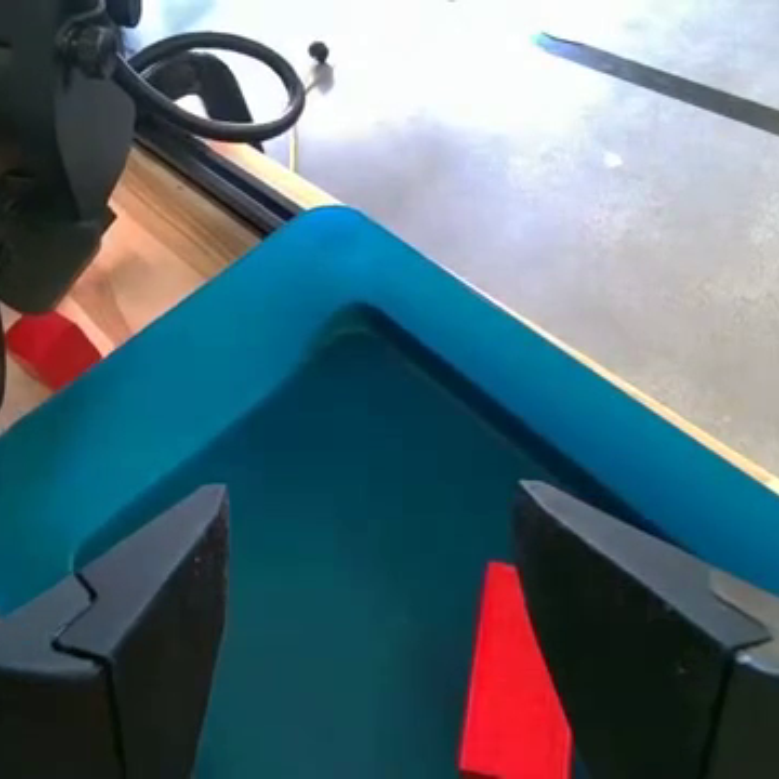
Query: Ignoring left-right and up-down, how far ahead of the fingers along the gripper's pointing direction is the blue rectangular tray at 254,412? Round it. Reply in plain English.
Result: The forward offset of the blue rectangular tray at 254,412 from the gripper's fingertips along the gripper's pointing direction is 0.20 meters.
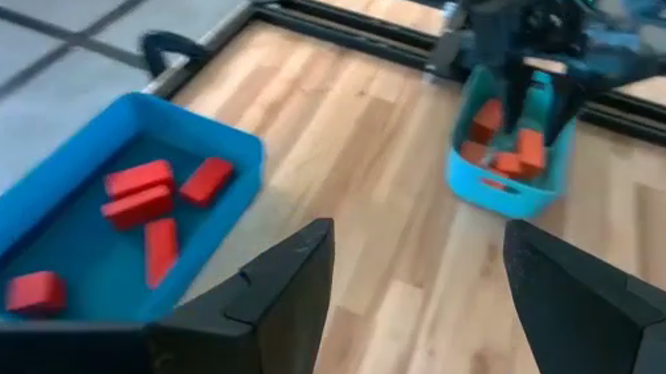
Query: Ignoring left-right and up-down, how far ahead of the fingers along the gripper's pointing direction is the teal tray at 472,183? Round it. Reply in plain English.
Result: The forward offset of the teal tray at 472,183 from the gripper's fingertips along the gripper's pointing direction is 0.36 meters.
